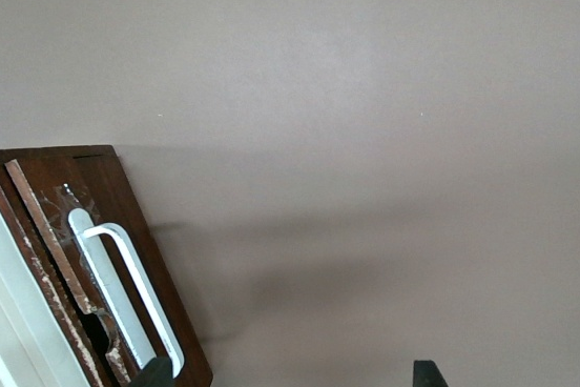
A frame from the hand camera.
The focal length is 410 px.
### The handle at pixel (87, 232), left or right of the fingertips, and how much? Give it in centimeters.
Left by 20.2 cm

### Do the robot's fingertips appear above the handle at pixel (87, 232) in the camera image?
No

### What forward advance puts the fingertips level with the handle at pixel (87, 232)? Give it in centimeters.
21.6 cm

